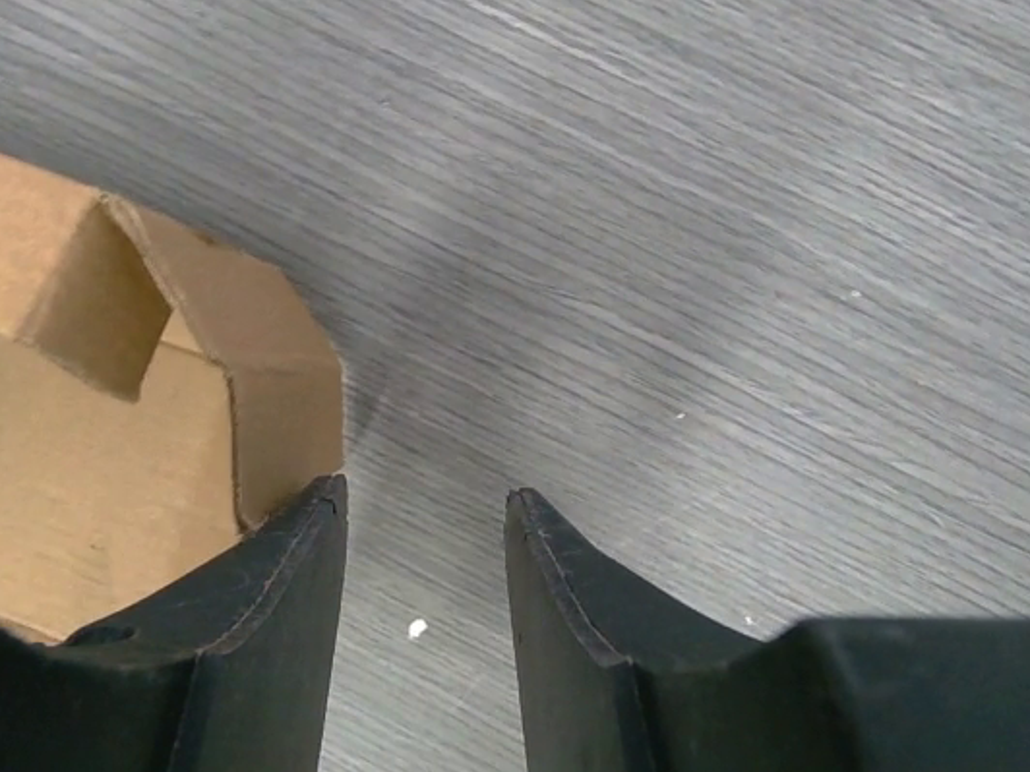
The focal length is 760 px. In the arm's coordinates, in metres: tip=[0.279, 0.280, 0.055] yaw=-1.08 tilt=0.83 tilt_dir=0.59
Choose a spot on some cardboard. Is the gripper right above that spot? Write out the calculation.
Cardboard: pixel (74, 438)
Spot straight below the gripper: (442, 475)
Gap right in the image ~ -0.096 m
Gap up in the image ~ 0.008 m
Image right, in the arm's axes = (cos(yaw), sin(yaw)) = (cos(-1.08), sin(-1.08)) = (0.471, -0.882)
Image up, in the arm's axes = (-sin(yaw), cos(yaw)) = (0.882, 0.471)
Move = gap right * image right + gap up * image up = -0.096 * (0.471, -0.882) + 0.008 * (0.882, 0.471) = (-0.038, 0.088) m
Goal = tip + move = (0.279, 0.280) + (-0.038, 0.088) = (0.241, 0.368) m
Length of the move = sqrt((-0.038)**2 + 0.088**2) = 0.096 m
Lined up (within 0.02 m)? 0.096 >= 0.02, so no
